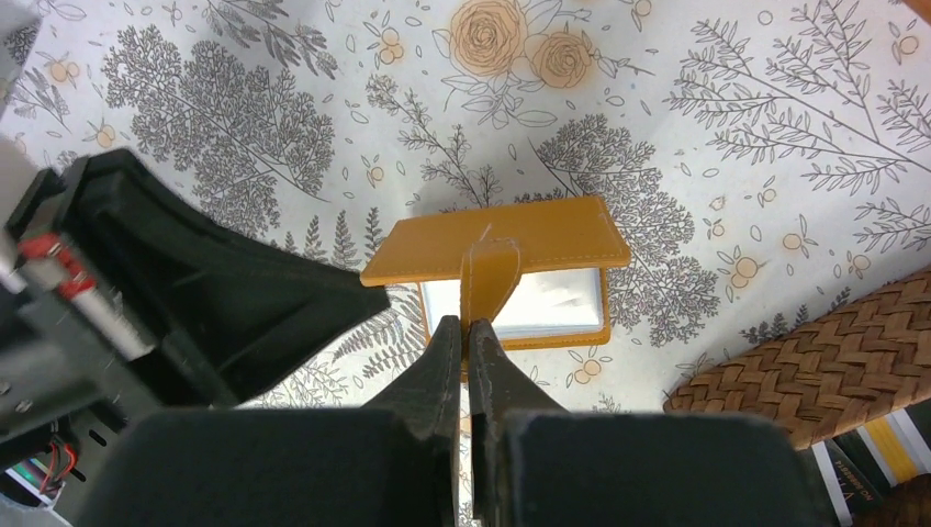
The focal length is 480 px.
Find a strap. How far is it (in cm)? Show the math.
Location: (490, 269)
Edge pixels: (460, 286), (515, 286)
Span in the image = 515 - 460 = 55 px
Actual span ≈ 1.8 cm
Distance from the camera = focal length × actual span / span in the image = 480 × 1.8 / 55 = 15.7 cm
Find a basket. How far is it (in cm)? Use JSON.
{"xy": [812, 362], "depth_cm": 21.0}
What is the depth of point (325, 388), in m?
0.303
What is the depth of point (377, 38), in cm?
25.2
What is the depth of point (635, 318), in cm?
25.8
